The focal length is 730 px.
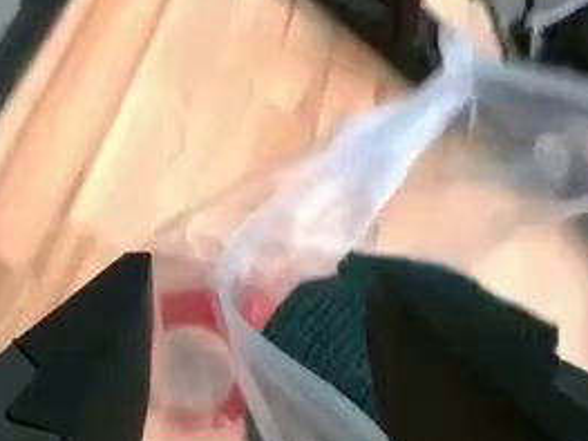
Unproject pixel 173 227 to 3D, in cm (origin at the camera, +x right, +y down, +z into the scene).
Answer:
(-6.5, 0.3, 38.2)

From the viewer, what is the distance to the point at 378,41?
55.8cm

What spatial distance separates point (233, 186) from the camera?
0.421 m

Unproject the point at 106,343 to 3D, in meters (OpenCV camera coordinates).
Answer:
(-0.019, 0.013, 0.073)

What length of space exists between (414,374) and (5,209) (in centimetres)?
27.3

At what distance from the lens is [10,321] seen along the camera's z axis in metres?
0.306

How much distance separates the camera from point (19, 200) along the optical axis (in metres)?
0.326

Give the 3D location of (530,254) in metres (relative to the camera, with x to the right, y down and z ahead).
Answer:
(0.187, 0.025, 0.615)

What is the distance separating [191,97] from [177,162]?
0.047 metres

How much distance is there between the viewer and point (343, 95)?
20.52 inches

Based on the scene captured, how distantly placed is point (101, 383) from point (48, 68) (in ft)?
1.066

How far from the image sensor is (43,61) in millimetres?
357

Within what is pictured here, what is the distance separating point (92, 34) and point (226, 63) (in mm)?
96

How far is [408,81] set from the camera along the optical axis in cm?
58.3

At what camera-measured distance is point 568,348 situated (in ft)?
1.993

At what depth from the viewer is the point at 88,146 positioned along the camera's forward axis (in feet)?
1.184
